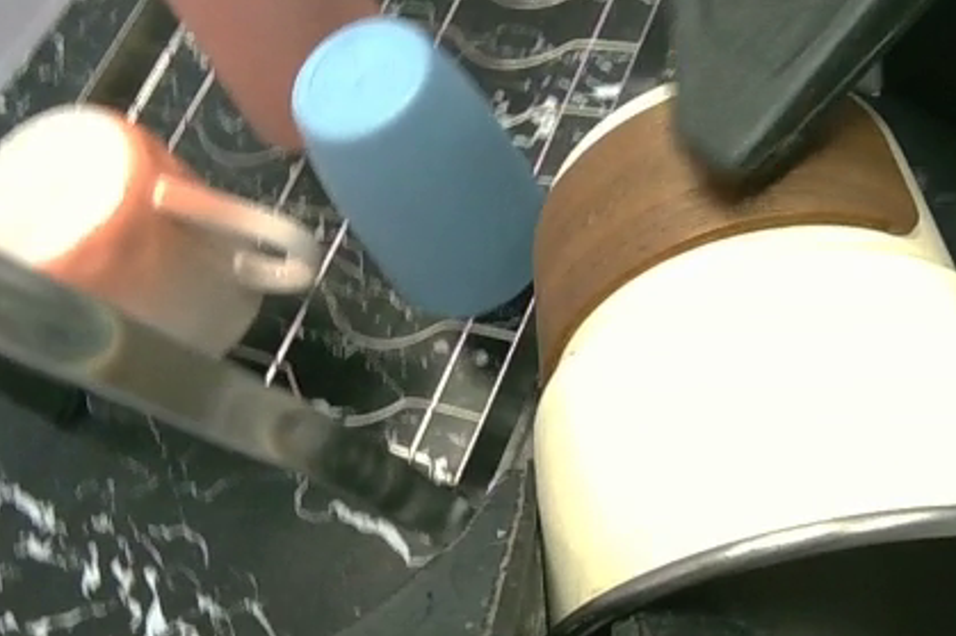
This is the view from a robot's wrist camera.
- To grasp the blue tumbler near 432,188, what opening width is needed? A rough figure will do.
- 0.06 metres
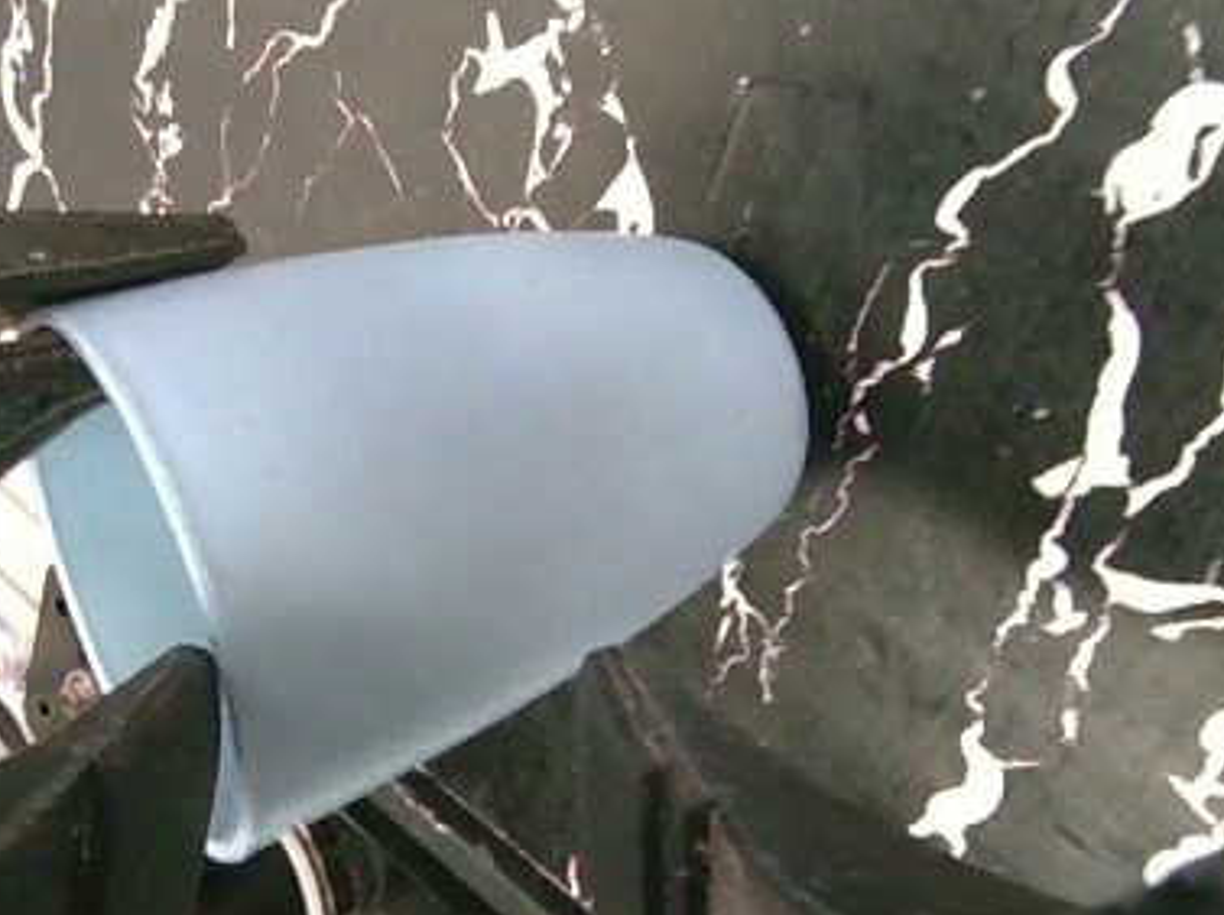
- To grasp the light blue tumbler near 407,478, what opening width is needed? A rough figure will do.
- 0.07 metres
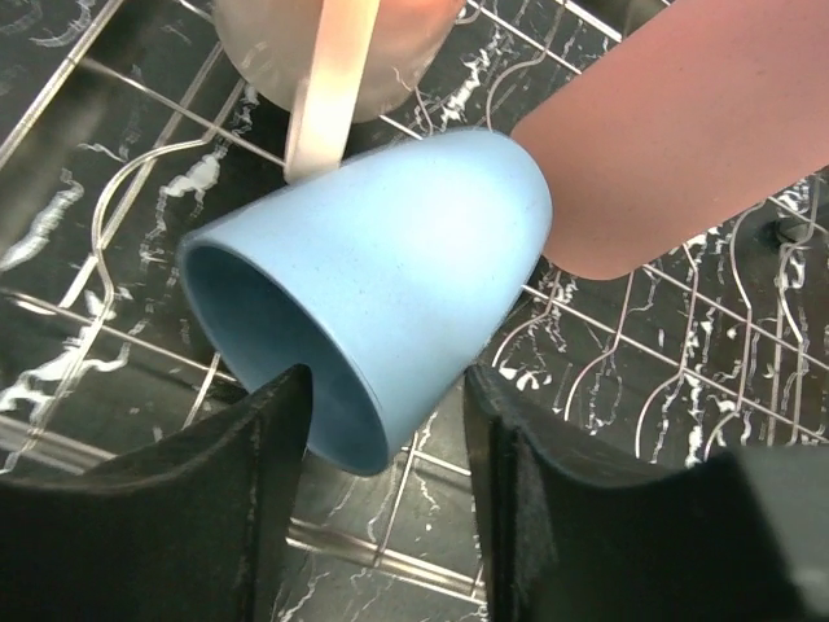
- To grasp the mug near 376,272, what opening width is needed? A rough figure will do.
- 0.06 metres
